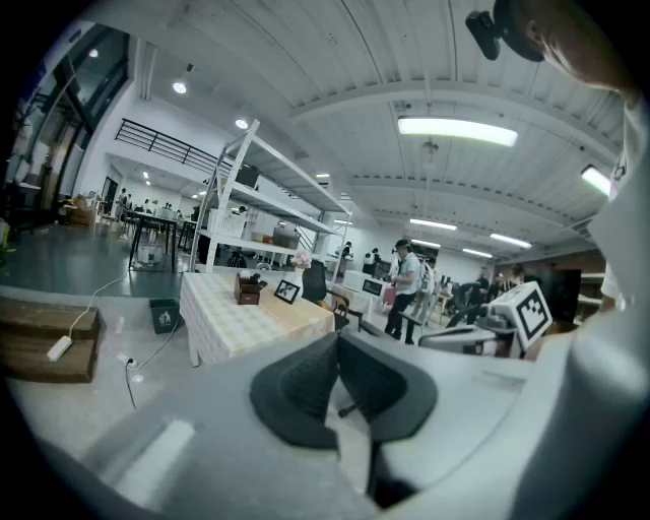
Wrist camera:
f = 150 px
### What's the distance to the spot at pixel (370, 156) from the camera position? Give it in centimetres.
about 240.4 cm

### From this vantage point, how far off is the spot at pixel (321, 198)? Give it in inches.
about 85.4 in

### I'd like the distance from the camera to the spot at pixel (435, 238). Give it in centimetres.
about 476.1 cm

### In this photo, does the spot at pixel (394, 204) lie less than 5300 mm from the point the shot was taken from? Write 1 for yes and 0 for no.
1

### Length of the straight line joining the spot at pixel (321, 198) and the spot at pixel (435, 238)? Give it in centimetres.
about 455.8 cm

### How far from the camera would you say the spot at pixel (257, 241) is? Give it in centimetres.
about 169.4 cm

